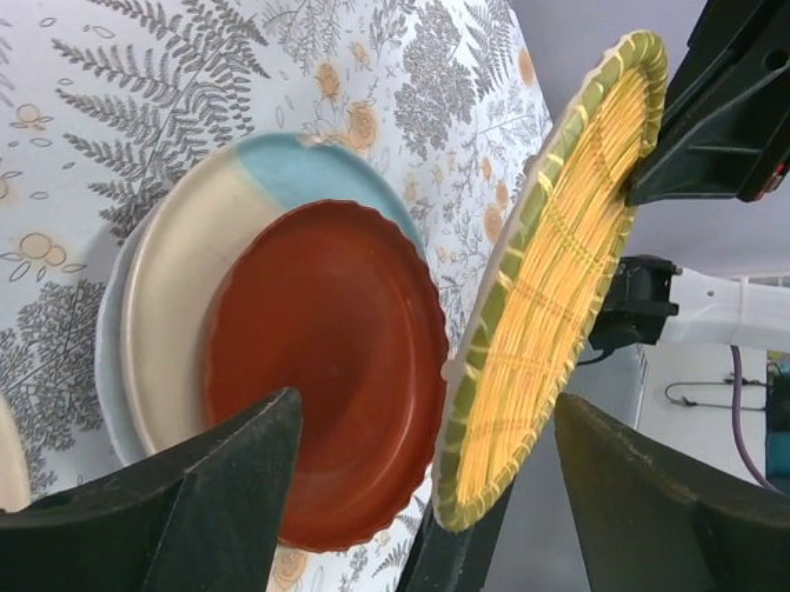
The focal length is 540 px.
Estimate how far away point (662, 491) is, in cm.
8.1
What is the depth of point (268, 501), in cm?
12.3
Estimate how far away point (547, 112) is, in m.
0.680
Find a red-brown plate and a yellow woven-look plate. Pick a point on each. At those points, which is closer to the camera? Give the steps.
Red-brown plate: at (326, 311), depth ≈ 28.1 cm
Yellow woven-look plate: at (544, 286), depth ≈ 21.7 cm
Compare the depths: 21.7 < 28.1
Closer: yellow woven-look plate
